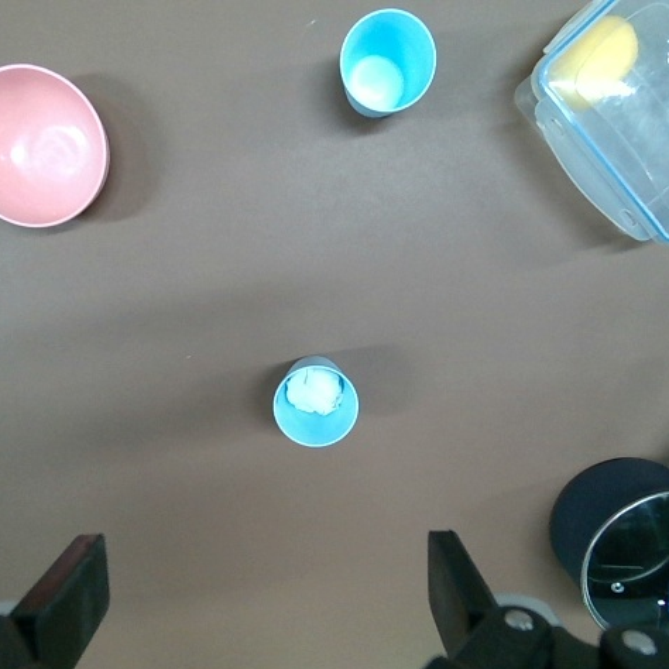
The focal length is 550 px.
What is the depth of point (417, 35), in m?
0.466
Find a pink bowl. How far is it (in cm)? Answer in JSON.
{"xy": [27, 133], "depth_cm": 51.0}
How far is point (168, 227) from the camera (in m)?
0.540
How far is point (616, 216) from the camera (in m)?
0.493
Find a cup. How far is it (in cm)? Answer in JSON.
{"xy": [316, 415], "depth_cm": 56.0}
